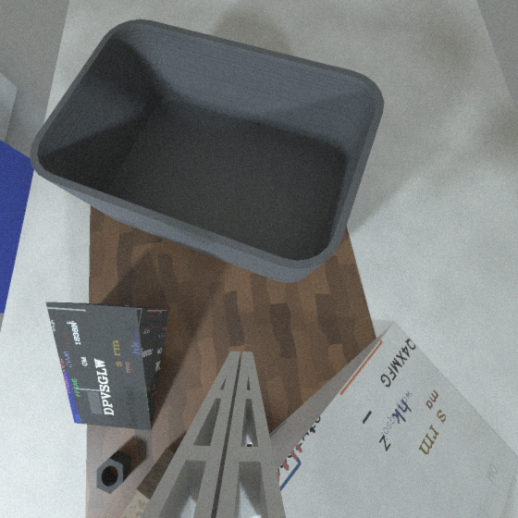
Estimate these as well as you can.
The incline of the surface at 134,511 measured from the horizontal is 0°.
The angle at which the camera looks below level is 77°.
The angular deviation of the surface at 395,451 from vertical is 71°.
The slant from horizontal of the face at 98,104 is 90°.
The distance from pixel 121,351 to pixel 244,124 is 0.233 meters.
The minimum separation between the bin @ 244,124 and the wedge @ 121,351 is 0.056 meters.
